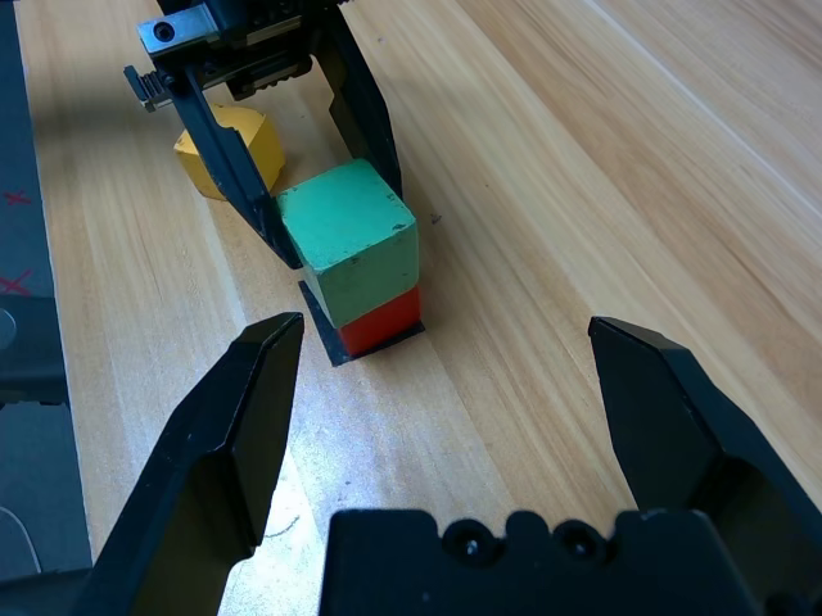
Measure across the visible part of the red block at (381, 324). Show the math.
Real size ≈ 4.1 cm
Edge pixels: (344, 346), (420, 303)
Apparent size = √((420 − 344)² + (346 − 303)²) = 87 px
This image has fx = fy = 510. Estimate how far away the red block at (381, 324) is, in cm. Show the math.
Depth = focal length × real size ÷ apparent size = 510 × 4.1 ÷ 87 = 24.0 cm
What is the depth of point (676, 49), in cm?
34.9
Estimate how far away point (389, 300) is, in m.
0.224
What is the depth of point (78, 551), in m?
0.924
